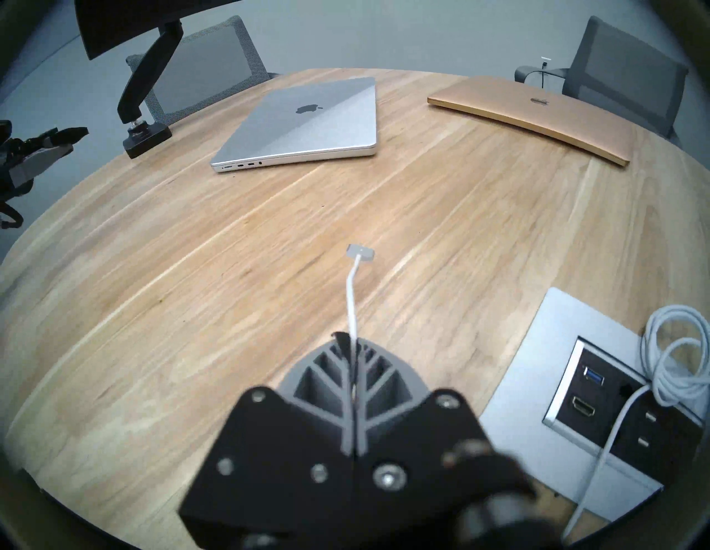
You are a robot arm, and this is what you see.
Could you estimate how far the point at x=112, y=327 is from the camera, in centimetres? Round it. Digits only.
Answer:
21
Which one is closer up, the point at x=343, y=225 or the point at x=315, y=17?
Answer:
point at x=343, y=225
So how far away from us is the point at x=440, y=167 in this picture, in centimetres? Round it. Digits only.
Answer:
29
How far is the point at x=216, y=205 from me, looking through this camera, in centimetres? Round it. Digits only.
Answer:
30
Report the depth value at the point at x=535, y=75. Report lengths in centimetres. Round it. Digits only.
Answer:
157
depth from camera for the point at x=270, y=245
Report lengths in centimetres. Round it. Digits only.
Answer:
24
